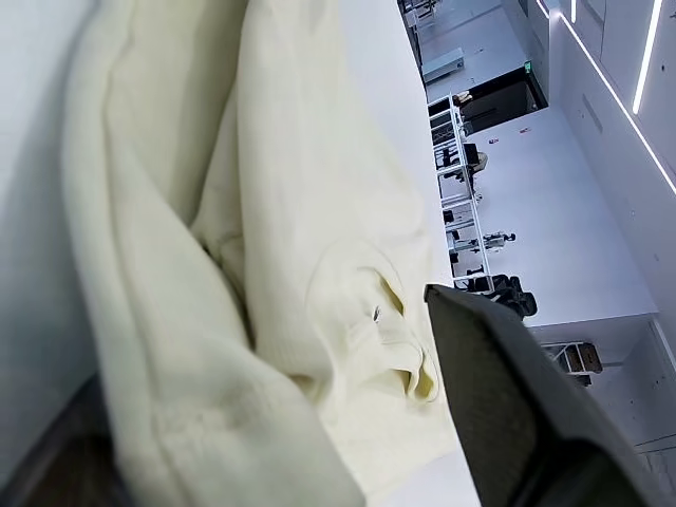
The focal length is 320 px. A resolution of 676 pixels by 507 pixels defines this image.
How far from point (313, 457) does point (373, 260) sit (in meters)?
0.117

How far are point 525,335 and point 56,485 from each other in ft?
0.270

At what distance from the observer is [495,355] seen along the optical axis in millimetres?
63

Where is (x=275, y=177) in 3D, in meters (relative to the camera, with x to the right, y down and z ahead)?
(-0.017, -0.025, 0.086)

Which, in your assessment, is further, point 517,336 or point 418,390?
point 418,390

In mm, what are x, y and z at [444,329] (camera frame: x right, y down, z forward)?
(29, 16, 87)

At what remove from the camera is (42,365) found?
0.207ft

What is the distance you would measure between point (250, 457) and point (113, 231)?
50mm

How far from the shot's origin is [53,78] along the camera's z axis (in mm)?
72

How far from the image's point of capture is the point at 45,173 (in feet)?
0.226

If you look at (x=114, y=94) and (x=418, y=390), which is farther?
(x=418, y=390)

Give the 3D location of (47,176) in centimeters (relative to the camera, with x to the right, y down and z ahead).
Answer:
(-6.3, -2.0, 6.9)

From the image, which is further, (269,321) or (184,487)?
(269,321)

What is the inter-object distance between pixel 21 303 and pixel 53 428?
0.028 m

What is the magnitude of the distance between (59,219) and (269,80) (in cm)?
7.0

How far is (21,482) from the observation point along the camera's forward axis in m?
0.041

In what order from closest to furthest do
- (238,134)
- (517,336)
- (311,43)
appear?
(517,336)
(238,134)
(311,43)

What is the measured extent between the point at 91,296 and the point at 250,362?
0.032 metres

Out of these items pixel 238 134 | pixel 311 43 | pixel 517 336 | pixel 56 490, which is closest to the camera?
pixel 56 490

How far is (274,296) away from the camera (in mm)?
74

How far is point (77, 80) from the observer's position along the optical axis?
7.2cm

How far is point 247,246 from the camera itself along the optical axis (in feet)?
0.256

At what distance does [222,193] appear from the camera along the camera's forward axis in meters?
0.086
